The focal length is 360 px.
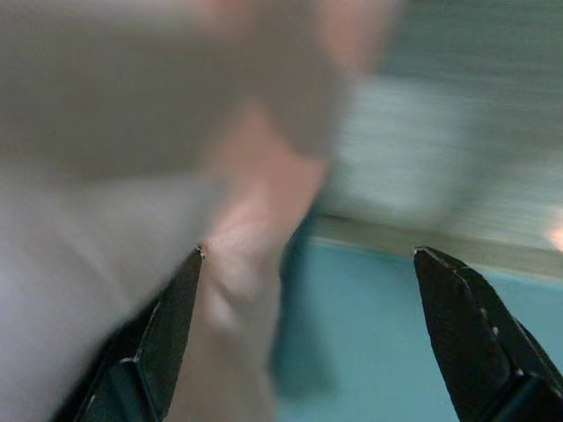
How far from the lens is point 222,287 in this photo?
0.379 feet

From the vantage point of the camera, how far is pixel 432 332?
0.312 feet

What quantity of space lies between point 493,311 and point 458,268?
1.4 centimetres

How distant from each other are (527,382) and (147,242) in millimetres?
75

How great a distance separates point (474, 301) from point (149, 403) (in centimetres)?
7.0

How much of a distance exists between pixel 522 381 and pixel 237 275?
7.9 cm

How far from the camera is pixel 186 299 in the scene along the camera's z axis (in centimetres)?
7.8

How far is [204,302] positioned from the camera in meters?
0.12

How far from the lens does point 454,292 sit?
0.08 meters

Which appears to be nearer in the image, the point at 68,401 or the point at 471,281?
the point at 68,401

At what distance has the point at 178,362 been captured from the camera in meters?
0.08

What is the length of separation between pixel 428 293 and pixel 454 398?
2.6cm

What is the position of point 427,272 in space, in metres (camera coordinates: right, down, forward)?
(0.039, 0.017, 0.099)

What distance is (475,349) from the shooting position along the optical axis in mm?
74

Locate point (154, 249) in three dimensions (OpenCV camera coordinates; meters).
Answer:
(-0.026, 0.008, 0.072)

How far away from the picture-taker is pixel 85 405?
2.71 inches

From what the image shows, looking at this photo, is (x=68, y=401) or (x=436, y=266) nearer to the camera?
(x=68, y=401)

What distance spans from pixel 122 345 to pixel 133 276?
0.045 ft

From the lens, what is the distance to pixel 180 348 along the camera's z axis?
8.1cm

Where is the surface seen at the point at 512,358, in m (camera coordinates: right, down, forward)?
(0.042, 0.027, 0.065)
